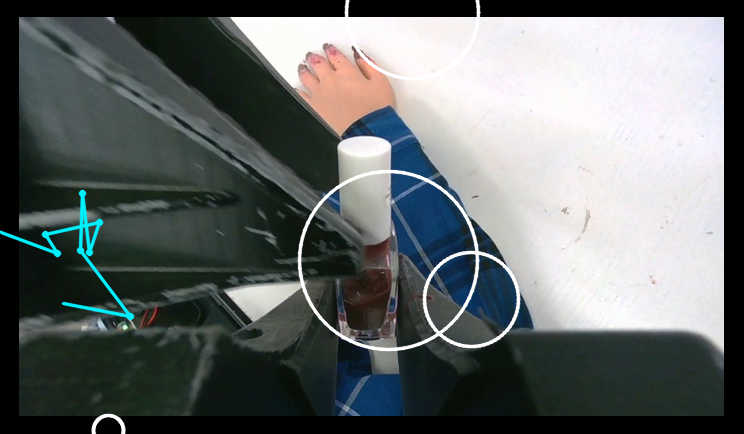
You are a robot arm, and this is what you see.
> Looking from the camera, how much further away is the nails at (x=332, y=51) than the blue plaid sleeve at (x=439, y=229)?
How much farther the nails at (x=332, y=51) is than the blue plaid sleeve at (x=439, y=229) from the camera: 12.2 centimeters.
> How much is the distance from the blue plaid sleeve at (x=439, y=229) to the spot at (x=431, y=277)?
The Euclidean distance from the blue plaid sleeve at (x=439, y=229) to the spot at (x=431, y=277) measures 3.6 centimeters.
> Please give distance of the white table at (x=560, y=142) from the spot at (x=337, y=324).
In the real scene, the white table at (x=560, y=142) and the spot at (x=337, y=324) are separated by 25.7 centimeters, point to point.
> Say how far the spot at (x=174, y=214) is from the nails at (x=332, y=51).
The estimated distance from the nails at (x=332, y=51) to the spot at (x=174, y=214) is 35.7 centimeters.
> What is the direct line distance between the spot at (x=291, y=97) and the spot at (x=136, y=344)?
The actual distance between the spot at (x=291, y=97) and the spot at (x=136, y=344) is close to 10.1 centimeters.
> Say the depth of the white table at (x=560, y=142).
The white table at (x=560, y=142) appears at a camera distance of 28.9 centimeters.
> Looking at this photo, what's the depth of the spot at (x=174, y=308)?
The camera's distance to the spot at (x=174, y=308) comes out to 38.8 centimeters.
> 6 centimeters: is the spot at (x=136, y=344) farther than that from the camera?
no
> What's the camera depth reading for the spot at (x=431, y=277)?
The z-distance from the camera to the spot at (x=431, y=277) is 25.1 centimeters.
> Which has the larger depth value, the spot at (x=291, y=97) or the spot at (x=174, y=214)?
Seen from the camera, of the spot at (x=291, y=97) and the spot at (x=174, y=214) the further one is the spot at (x=291, y=97).
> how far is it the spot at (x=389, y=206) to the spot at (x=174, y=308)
Straight-line distance, the spot at (x=389, y=206) to the spot at (x=174, y=308): 36.9 centimeters.
